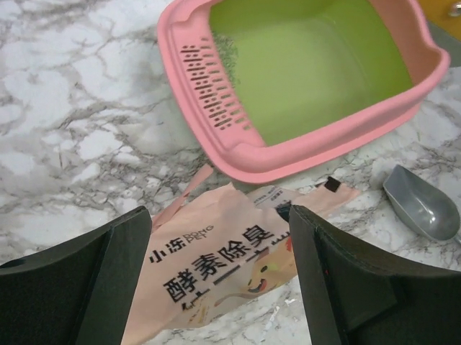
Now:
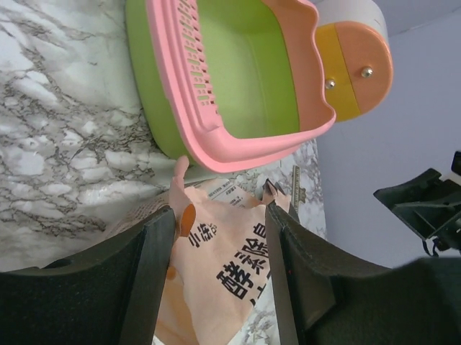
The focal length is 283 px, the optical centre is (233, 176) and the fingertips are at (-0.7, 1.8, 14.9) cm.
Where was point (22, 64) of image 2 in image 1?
[116, 145]
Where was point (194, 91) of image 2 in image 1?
[210, 121]
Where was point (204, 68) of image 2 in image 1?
[226, 93]
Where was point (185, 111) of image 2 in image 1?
[208, 140]
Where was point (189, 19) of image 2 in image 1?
[199, 61]
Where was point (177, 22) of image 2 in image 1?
[185, 72]
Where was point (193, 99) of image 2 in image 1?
[211, 128]
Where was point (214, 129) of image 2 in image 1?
[234, 148]
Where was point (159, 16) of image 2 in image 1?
[172, 75]
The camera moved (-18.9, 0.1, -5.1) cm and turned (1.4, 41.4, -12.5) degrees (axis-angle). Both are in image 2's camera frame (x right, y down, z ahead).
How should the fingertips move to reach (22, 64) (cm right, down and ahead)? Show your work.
In image 1: (116, 145)
Lens distortion: small
Corrected for the turn = (116, 145) rotated by (-1.4, -41.4, 12.5) degrees = (-308, 35)
Disparity in x = -308 − 22 = -330 px
Pixels from centre = -308 − 233 = -541 px
Depth = (focal length × move right − pixels from centre × move ahead) / disparity = (283 × (-18.9) − (-541) × (-5.1)) / (-330) = (-5348.7 − 2759.1) / (-330) = -8107.8 / (-330) = 24.6 cm
Right of the camera ≈ -18.5 cm
Down from the camera ≈ -9.9 cm
From the fingertips = (right, down, depth) − fingertips = (-18.5, -9.9, 24.6) − (-0.7, 1.8, 14.9) = (-17.8, -11.7, 9.7) cm
Between the fingers? no
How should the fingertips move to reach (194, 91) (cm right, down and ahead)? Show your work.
In image 1: (210, 121)
Lens distortion: small
Corrected for the turn = (210, 121) rotated by (-1.4, -41.4, 12.5) degrees = (-36, 73)
Disparity in x = -36 − 194 = -230 px
Pixels from centre = -36 − 233 = -269 px
Depth = (focal length × move right − pixels from centre × move ahead) / disparity = (283 × (-18.9) − (-269) × (-5.1)) / (-230) = (-5348.7 − 1371.9) / (-230) = -6720.6 / (-230) = 29.2 cm
Right of the camera = (x − centre x) × depth / focal length = (194 − 233) × 29.2 / 283 = -4.0 cm
Down from the camera = (y − centre y) × depth / focal length = (91 − 176) × 29.2 / 283 = -8.8 cm
From the fingertips = (right, down, depth) − fingertips = (-4.0, -8.8, 29.2) − (-0.7, 1.8, 14.9) = (-3.3, -10.6, 14.3) cm
Between the fingers? no
